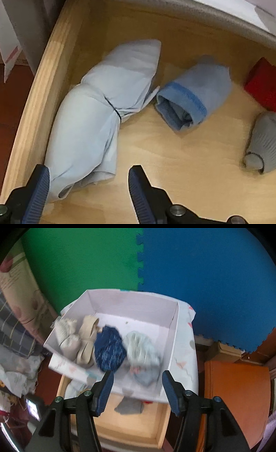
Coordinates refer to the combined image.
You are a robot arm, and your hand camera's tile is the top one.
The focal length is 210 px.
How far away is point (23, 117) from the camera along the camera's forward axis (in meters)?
0.133

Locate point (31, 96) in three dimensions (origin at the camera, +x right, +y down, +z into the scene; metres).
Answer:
(-0.076, -0.012, 0.138)

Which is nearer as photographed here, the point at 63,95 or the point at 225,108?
the point at 63,95

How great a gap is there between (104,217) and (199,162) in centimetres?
11.7

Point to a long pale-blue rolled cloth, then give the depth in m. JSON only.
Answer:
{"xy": [102, 116], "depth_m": 0.175}

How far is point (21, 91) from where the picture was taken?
0.520 meters

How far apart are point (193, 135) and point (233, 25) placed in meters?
0.137

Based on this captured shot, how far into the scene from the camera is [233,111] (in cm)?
26.0

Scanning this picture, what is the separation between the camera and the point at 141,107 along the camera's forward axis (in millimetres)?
202

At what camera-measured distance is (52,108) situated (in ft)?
0.528

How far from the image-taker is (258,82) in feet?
0.857

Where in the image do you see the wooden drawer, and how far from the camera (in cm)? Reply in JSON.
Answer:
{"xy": [29, 116], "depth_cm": 13.3}

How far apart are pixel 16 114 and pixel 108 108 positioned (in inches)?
16.95

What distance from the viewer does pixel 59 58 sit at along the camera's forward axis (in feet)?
0.519

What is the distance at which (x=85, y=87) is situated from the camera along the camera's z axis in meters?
0.177

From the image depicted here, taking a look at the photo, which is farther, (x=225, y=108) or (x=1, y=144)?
(x=1, y=144)

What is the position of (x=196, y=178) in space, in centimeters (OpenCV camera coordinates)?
(6.6, 7.1, 21.8)

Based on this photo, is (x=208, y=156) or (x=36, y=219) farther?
(x=208, y=156)

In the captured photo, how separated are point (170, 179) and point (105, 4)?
0.802ft
